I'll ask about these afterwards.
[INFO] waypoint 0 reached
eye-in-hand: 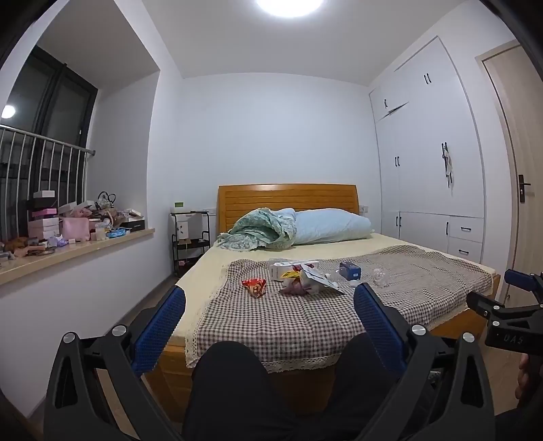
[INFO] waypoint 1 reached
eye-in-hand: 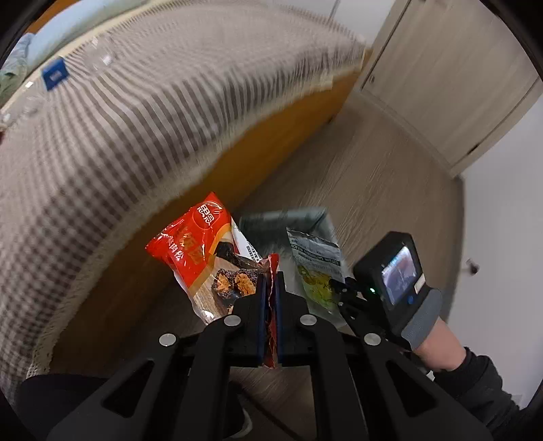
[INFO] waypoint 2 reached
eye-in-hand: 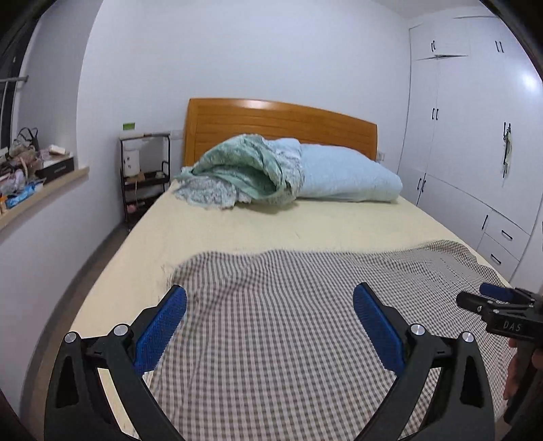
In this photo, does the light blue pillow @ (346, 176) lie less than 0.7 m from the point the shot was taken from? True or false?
false

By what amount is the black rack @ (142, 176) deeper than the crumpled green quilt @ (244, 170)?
0.47 m

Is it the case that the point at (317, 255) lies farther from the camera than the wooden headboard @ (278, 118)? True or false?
false

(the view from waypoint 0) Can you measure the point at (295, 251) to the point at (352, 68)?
2.60 m

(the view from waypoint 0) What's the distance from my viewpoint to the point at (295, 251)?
1.59 m

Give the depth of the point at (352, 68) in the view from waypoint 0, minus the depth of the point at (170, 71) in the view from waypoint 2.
0.86 m

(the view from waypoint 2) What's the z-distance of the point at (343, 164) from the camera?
1.18 m

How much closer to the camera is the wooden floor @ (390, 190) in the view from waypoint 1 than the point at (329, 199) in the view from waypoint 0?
1.72 m

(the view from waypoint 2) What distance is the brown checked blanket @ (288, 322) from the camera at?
0.40 m

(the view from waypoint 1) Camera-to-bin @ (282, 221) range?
0.45 m

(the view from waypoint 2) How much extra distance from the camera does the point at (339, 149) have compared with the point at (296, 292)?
0.83 m

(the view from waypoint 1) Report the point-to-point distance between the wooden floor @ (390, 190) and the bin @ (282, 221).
0.61 m

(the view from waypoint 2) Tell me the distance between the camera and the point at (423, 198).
1.63 m

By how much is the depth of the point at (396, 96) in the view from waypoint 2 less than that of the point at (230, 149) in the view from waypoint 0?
0.82 m

